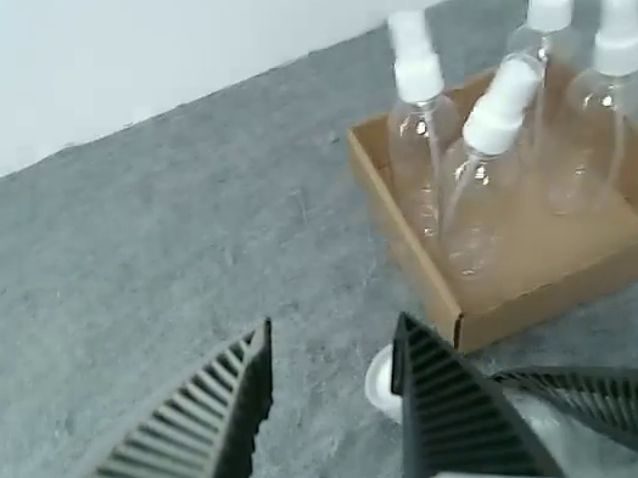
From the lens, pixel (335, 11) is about 17.9 inches away.
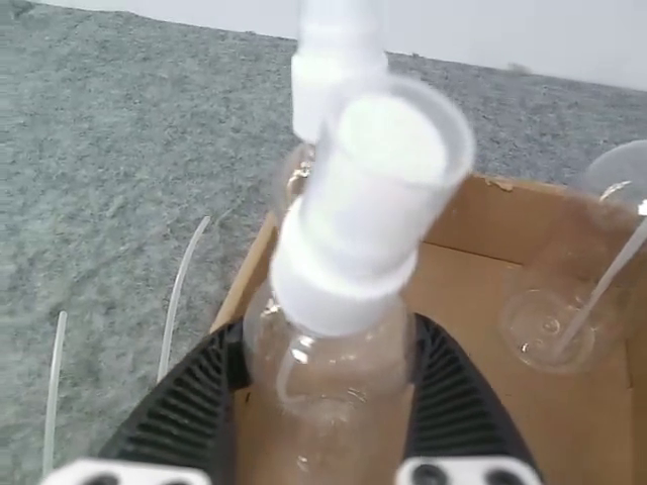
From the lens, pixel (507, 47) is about 16.3 inches away.
